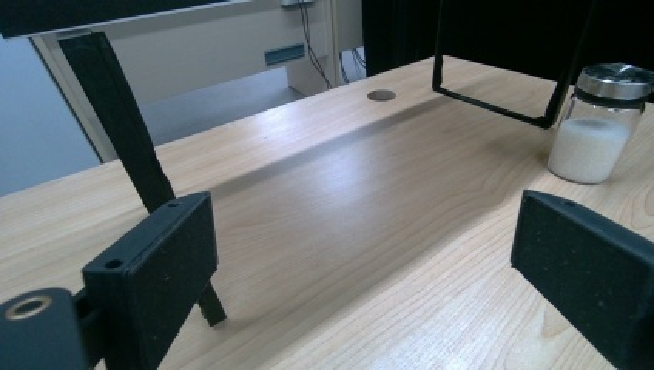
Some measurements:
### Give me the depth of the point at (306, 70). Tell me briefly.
About 2.34 meters from the camera.

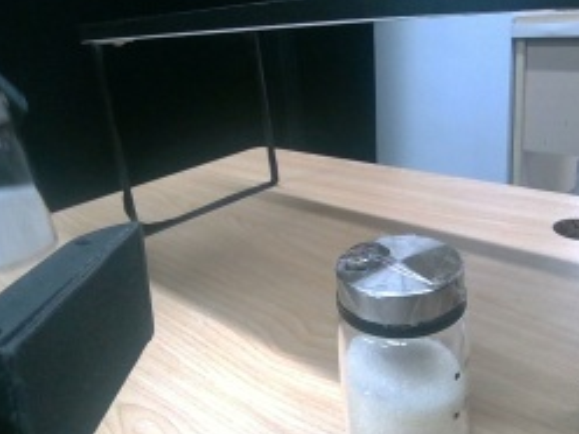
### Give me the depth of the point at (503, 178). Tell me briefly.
About 1.91 meters from the camera.

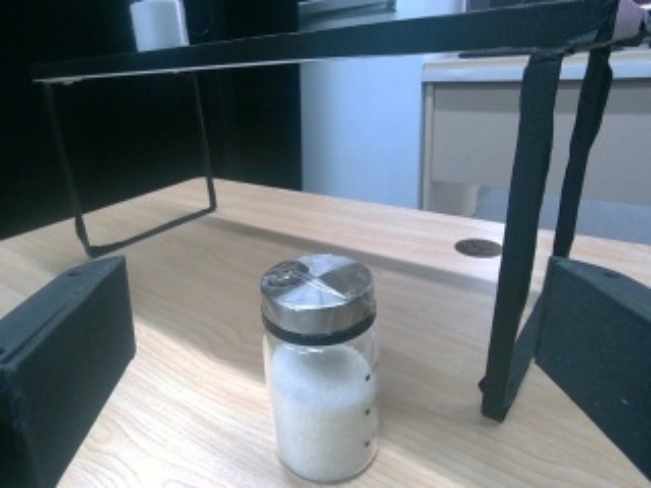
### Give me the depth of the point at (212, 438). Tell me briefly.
About 0.30 meters from the camera.

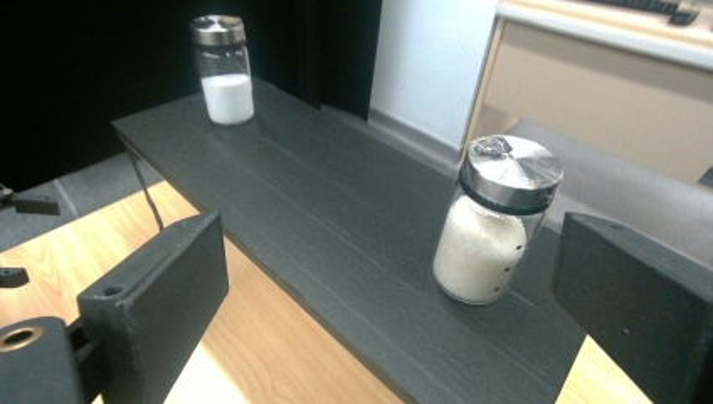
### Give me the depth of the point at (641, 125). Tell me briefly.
About 1.42 meters from the camera.

